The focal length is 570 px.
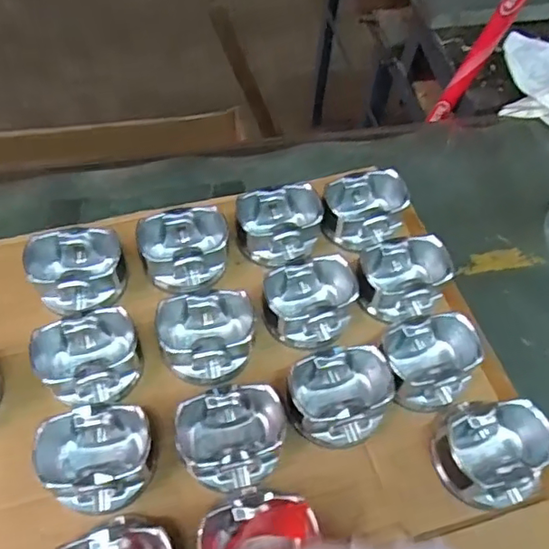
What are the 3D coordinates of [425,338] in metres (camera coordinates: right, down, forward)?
(0.114, 0.048, 0.430)

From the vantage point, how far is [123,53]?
2.207 metres

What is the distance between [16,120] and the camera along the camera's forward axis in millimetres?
2069

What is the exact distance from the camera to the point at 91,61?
85.87 inches

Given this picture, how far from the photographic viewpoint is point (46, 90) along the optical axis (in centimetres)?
213.0

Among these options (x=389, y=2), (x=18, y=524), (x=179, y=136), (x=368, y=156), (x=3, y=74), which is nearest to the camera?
(x=18, y=524)

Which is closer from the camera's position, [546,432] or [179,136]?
[546,432]

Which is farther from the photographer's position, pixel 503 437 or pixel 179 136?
pixel 179 136

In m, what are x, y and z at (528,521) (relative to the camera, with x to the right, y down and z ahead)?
(0.172, 0.167, 0.384)

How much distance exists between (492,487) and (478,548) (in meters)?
0.047

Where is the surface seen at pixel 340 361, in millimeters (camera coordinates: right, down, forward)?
(46, 61, 401)

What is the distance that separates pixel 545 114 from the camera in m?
0.673

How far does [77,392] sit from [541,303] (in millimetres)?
432

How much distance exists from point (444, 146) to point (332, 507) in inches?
17.77

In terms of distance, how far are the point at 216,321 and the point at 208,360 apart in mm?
39

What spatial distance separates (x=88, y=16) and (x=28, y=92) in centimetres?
37.9

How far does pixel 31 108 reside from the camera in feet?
6.907

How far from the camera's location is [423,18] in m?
0.804

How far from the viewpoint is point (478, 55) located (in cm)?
67.8

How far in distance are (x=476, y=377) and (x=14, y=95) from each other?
6.948 ft

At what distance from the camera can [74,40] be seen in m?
2.161

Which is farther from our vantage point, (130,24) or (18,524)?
(130,24)

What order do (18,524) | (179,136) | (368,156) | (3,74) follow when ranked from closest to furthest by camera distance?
(18,524) → (368,156) → (179,136) → (3,74)
